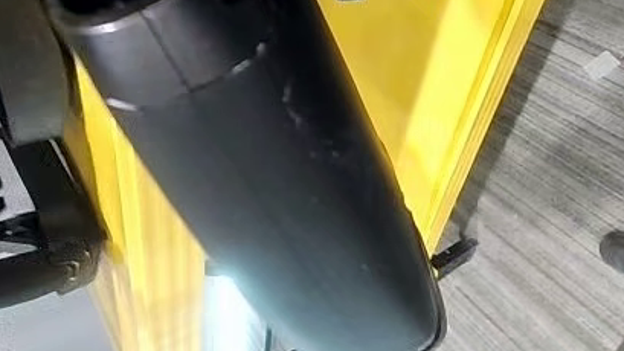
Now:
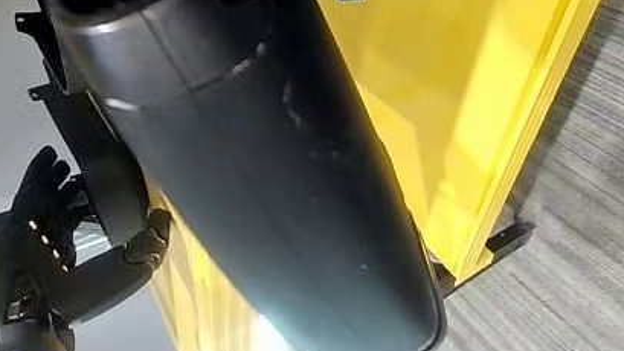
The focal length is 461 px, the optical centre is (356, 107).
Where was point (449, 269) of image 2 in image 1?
hidden
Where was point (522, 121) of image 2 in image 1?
[453, 159]
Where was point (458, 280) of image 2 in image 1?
hidden
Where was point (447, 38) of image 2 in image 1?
[388, 79]
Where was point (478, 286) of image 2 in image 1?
hidden
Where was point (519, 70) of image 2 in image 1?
[449, 114]
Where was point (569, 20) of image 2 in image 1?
[491, 72]
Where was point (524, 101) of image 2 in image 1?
[454, 141]
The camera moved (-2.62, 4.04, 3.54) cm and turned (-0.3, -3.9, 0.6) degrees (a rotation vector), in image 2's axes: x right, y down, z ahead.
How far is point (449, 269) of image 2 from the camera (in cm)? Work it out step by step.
In image 1: hidden, so can't triangulate
Estimated depth: about 60.8 cm
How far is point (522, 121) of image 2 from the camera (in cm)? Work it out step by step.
In image 1: (453, 159)
Lens distortion: small
With the camera's turn undone = (453, 159) rotated by (0.3, 3.9, -0.6) degrees = (487, 156)
Disparity in x = 487 - 522 = -35 px
Pixels from centre = 487 - 356 = 131 px
Depth = (focal length * move right - pixels from centre * move ahead) / disparity = (461 * (-2.62) - 131 * 3.54) / (-35) = (-1207.82 - 463.74) / (-35) = -1671.56 / (-35) = 47.8 cm
